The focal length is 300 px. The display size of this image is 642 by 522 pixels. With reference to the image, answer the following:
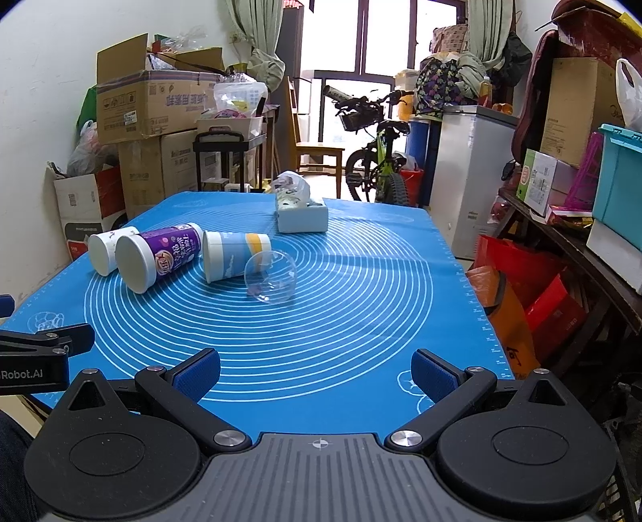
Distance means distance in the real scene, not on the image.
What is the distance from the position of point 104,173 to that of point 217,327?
101.6cm

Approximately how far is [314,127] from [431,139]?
1.463 meters

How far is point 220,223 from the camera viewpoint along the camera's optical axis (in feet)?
1.864

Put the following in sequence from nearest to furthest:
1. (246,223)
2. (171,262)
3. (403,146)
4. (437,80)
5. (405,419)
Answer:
(405,419)
(171,262)
(246,223)
(437,80)
(403,146)

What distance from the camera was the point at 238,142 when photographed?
877mm

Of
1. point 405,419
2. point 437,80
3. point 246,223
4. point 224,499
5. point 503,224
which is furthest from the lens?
point 437,80

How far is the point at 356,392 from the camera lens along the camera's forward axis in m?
0.249

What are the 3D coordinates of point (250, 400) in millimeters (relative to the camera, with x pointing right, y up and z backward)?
(-57, -98, -236)

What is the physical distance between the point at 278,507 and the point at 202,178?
1133mm

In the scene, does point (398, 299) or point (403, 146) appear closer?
point (398, 299)

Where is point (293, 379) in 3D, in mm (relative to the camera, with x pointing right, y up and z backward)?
(-23, -86, -259)

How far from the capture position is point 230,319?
1.059 feet

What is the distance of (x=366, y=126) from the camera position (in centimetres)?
145.9

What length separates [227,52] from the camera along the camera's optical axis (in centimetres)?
150.1

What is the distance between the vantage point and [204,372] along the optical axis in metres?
0.113

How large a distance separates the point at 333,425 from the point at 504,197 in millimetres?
1269

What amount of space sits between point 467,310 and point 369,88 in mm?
3041

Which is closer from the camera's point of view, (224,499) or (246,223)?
(224,499)

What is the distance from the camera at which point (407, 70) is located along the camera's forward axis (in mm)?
2030

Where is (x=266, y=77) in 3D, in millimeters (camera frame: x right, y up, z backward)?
(-322, 1271, -1522)

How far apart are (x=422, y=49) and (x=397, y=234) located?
9.839 feet

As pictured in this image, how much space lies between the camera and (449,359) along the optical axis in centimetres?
28.5

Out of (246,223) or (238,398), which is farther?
(246,223)
